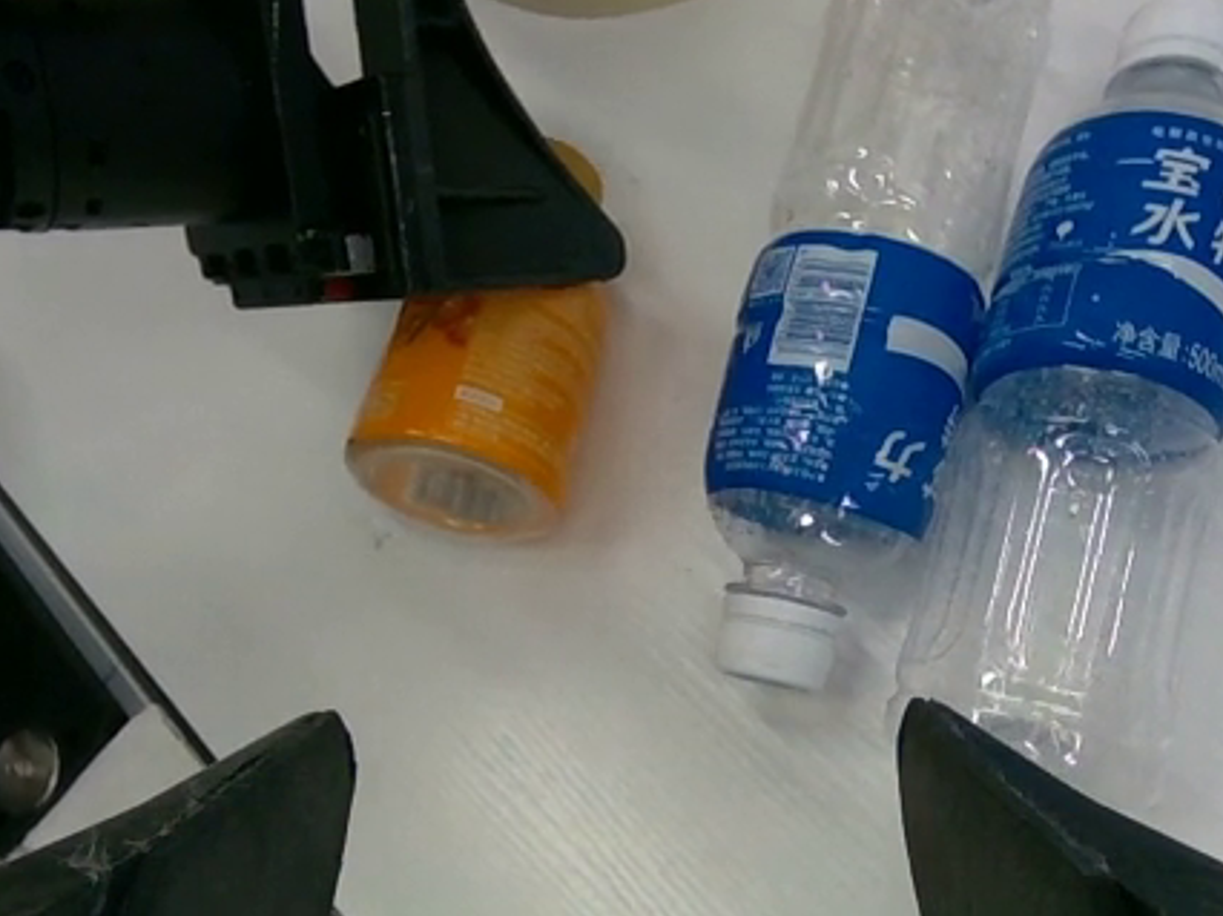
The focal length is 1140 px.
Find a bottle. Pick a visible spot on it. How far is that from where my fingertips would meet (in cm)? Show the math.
Where the fingertips would meet: pixel (623, 733), depth ~ 14.9 cm
Bottle: pixel (859, 325), depth ~ 27.5 cm
Forward = object depth - fingertip depth = 27.5 - 14.9 = 12.6 cm
Right of the fingertips ~ 5.3 cm
Down from the fingertips ~ -8.2 cm
Distance = sqrt(forward**2 + right**2 + down**2) = sqrt(12.6**2 + 5.3**2 + (-8.2)**2) = 15.9 cm
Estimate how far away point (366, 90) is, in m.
0.26
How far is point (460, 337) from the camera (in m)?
0.30
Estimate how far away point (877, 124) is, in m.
0.29
